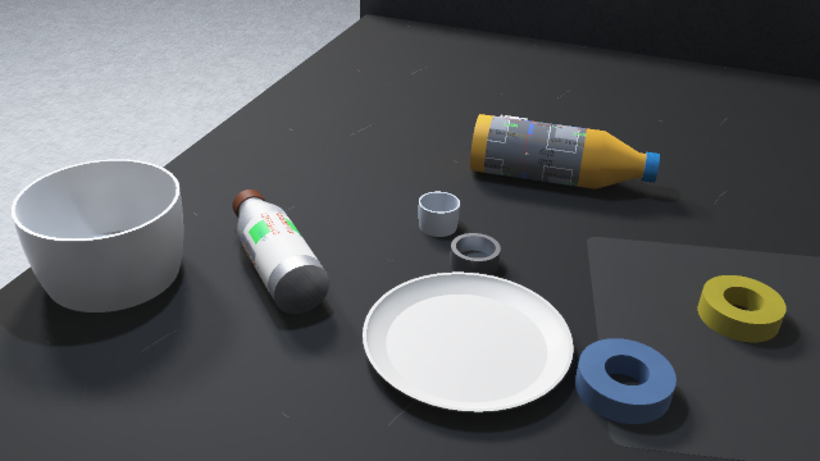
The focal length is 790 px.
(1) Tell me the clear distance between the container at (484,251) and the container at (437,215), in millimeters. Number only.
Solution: 27
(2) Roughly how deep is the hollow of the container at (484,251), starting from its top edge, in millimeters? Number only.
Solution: 16
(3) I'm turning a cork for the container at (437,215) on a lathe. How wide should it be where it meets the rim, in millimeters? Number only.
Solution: 36
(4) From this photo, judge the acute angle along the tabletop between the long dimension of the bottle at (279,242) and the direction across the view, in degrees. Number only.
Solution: 63
